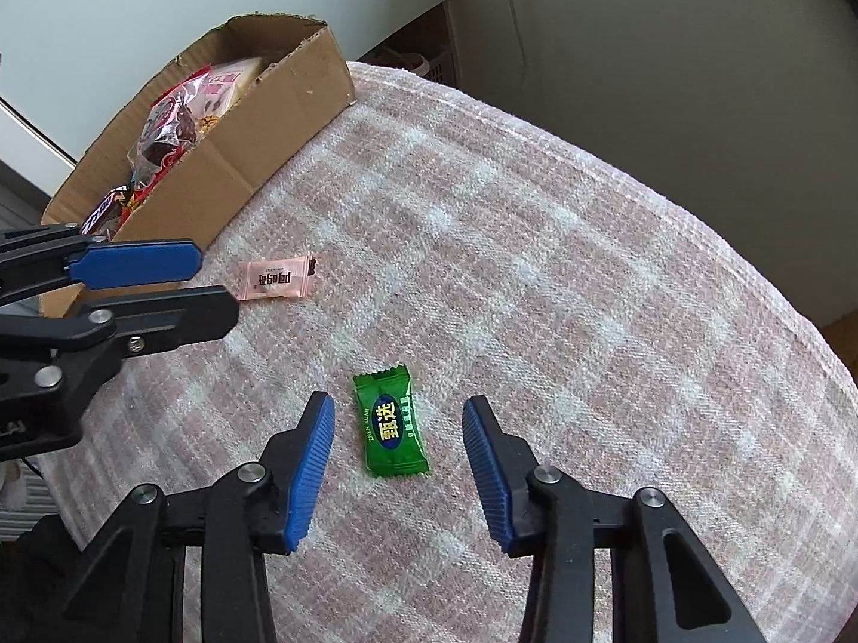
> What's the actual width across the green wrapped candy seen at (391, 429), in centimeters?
I'd put it at 2.3 cm.
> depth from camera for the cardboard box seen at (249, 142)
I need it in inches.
I'd estimate 7.1 in.
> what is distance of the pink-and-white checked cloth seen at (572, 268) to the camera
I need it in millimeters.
About 154 mm from the camera.
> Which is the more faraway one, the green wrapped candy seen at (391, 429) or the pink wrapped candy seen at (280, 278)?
That would be the pink wrapped candy.
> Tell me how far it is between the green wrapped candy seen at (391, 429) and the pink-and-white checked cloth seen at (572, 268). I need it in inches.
roughly 4.2 in
